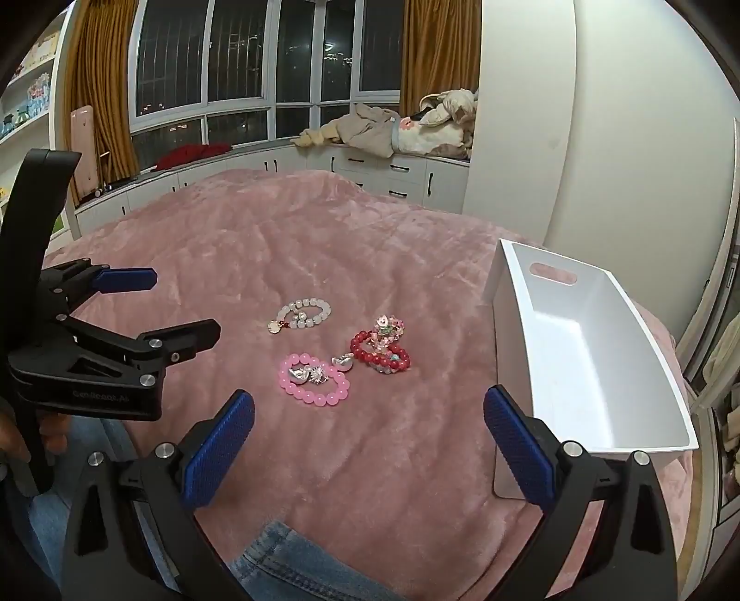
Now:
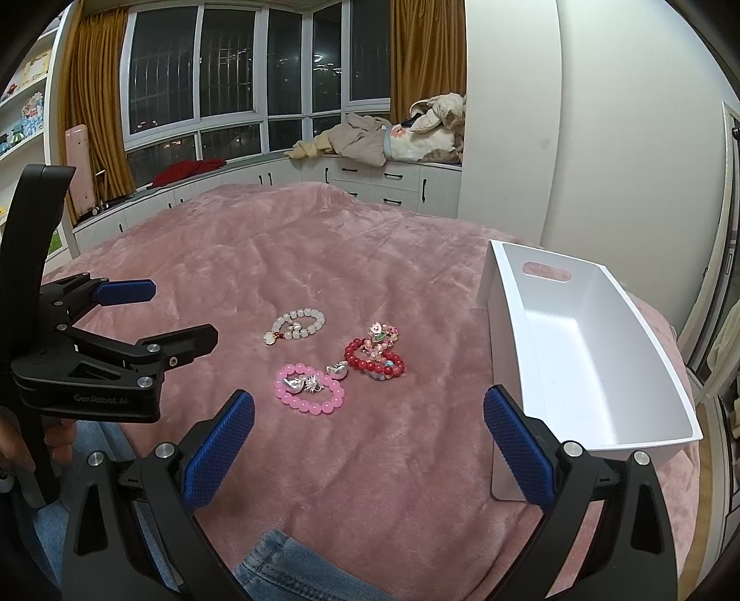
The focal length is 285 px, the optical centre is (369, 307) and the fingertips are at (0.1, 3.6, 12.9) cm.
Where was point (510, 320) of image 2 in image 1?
[520, 320]
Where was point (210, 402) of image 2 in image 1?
[212, 390]
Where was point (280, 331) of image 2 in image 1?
[285, 320]
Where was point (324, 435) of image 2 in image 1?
[328, 427]
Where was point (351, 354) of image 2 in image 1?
[357, 346]
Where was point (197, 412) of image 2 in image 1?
[198, 400]
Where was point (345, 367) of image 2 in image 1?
[351, 359]
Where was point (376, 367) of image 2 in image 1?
[382, 361]
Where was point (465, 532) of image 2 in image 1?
[466, 527]
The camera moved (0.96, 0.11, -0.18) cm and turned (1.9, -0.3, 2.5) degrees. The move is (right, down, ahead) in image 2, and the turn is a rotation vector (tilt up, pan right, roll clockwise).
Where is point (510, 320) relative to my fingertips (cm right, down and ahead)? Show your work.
Match in image 1: (520, 320)
Lens distortion: too large to triangulate
Depth: about 20.4 cm
Right of the camera: about 11.0 cm
Down from the camera: about 1.0 cm
From the fingertips = (right, down, depth) - fingertips = (11.0, 1.0, 20.4) - (0.1, 3.6, 12.9) = (10.9, -2.6, 7.5) cm
Would the fingertips close on that exact spot? no
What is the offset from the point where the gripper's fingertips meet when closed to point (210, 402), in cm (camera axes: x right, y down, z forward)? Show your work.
Match in image 1: (212, 390)
Lens distortion: too large to triangulate
Depth: about 25.8 cm
Right of the camera: about -17.0 cm
Down from the camera: about 10.2 cm
From the fingertips = (right, down, depth) - fingertips = (-17.0, 10.2, 25.8) - (0.1, 3.6, 12.9) = (-17.1, 6.6, 12.9) cm
Would the fingertips close on that exact spot? no
